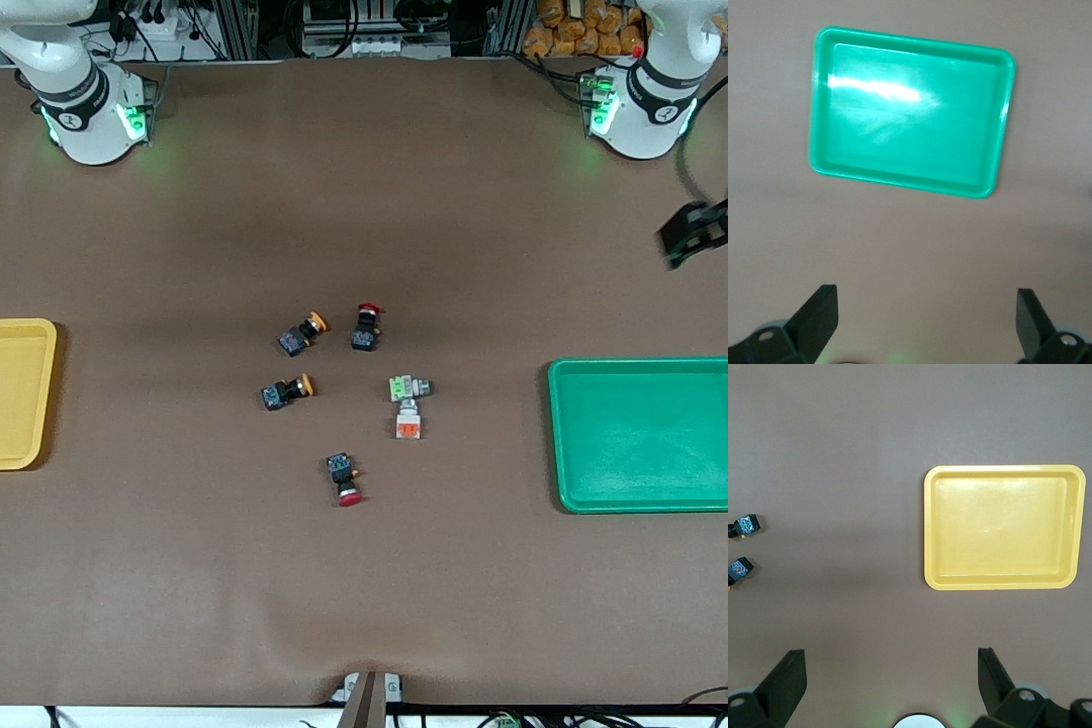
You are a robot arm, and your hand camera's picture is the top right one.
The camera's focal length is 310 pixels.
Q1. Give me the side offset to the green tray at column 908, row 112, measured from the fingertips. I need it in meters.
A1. 0.059 meters left.

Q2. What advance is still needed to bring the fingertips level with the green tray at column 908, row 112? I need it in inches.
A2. 15.5 inches more.

